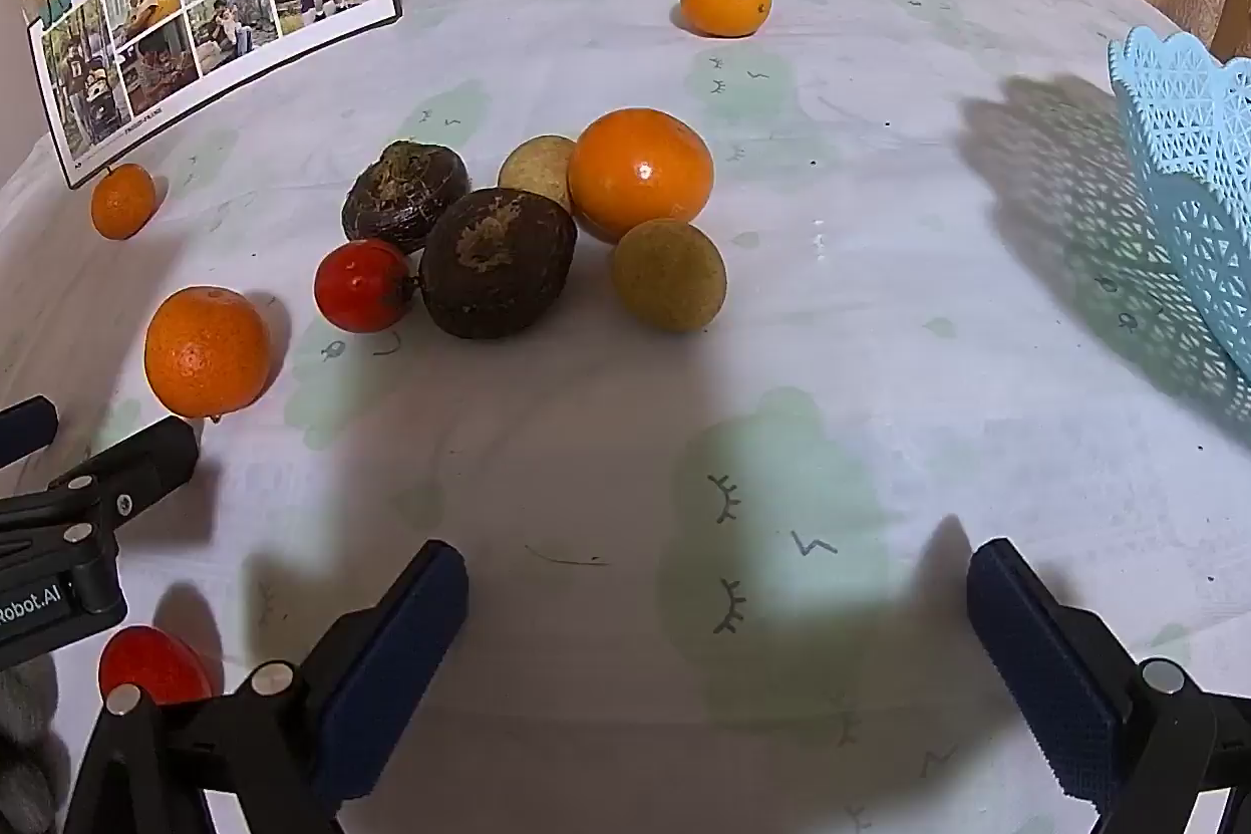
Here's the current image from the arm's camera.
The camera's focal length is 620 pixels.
- How much jaw opening does the small brownish-yellow fruit @ (669, 277) require? Give it in cm. No need to be exact.
= 3
- depth check: the blue basket vs the dark fruit @ (497, 259), which is farther
= dark fruit
- Calculate the distance from the dark fruit @ (497, 259) to the small brownish-yellow fruit @ (669, 277). Give it in cm. No need to be exact.
= 4
